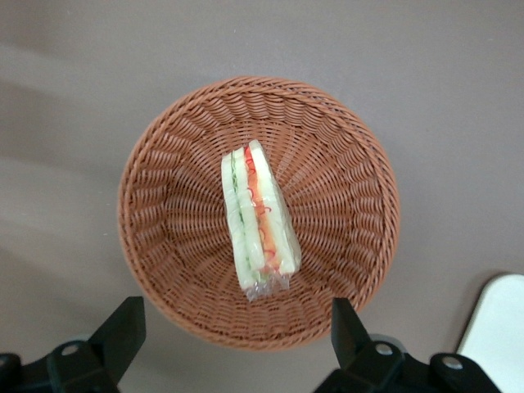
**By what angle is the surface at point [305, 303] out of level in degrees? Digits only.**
58

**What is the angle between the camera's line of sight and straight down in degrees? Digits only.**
10

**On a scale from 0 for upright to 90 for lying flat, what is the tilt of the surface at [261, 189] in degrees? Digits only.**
52

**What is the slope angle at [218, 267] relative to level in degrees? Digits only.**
6

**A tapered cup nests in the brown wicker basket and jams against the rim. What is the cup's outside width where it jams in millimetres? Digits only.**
273

